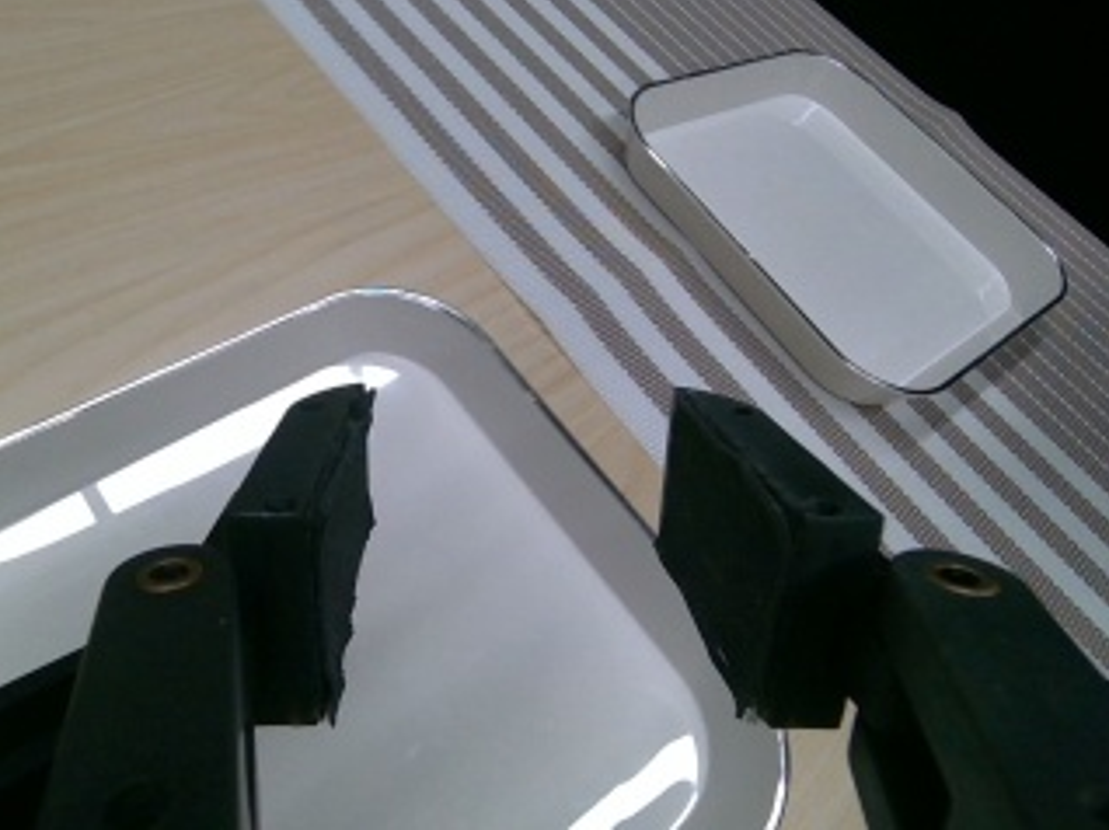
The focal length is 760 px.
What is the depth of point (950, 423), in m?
0.264
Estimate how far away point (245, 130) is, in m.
0.246
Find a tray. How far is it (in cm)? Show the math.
Location: (884, 263)
Opposite edges: (694, 77), (978, 360)
Span in pixels = √((978 - 694)² + (360 - 77)²) = 401 px
Real span ≈ 15.7 cm
Depth = focal length × real span / span in pixels = 760 × 15.7 / 401 = 29.8 cm
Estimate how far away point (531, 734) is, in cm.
16.9
